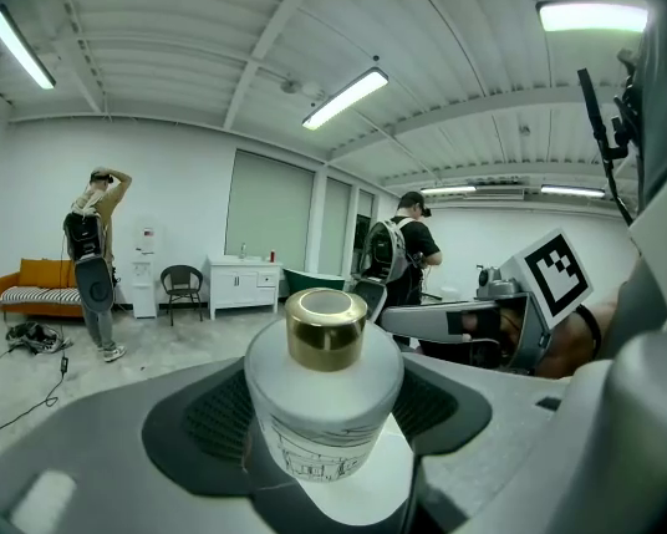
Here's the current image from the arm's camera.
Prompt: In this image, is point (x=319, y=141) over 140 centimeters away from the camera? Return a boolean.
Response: True

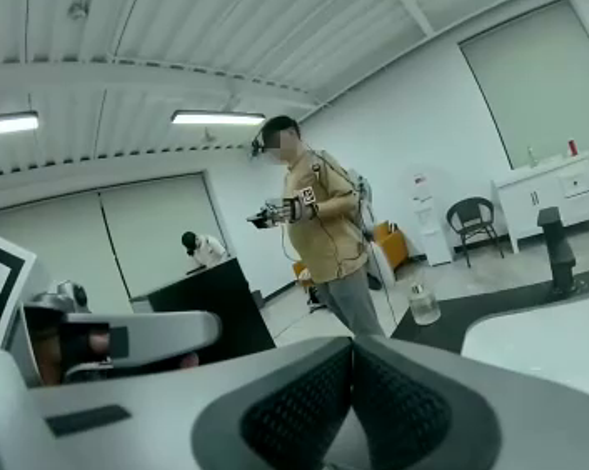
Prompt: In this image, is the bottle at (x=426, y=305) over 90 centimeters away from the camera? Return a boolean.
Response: False

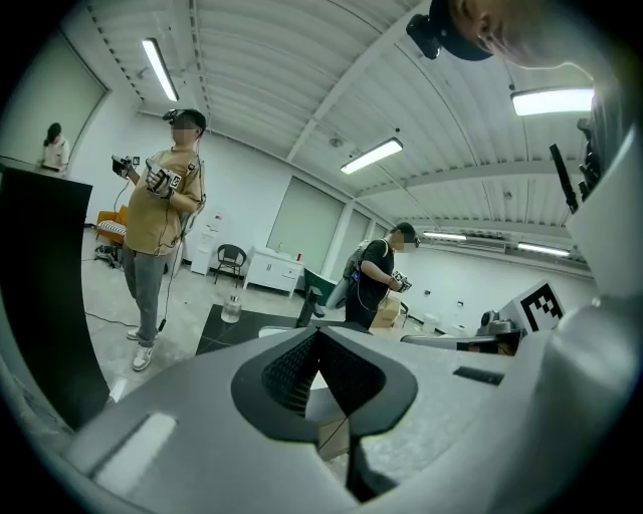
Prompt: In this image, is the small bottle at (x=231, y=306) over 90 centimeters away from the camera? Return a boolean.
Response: False

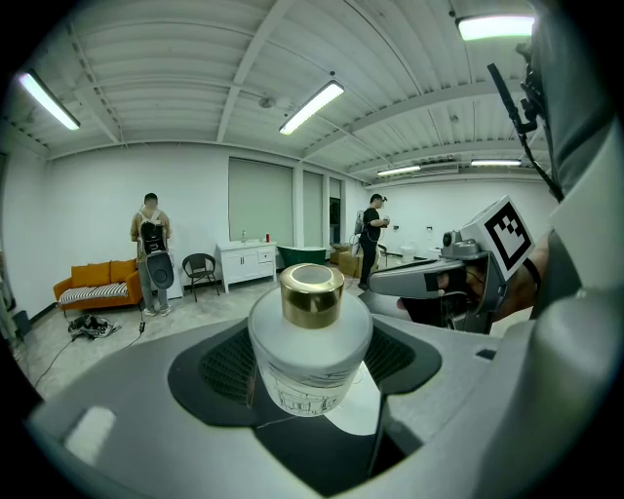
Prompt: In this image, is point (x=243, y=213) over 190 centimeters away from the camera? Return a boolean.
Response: True

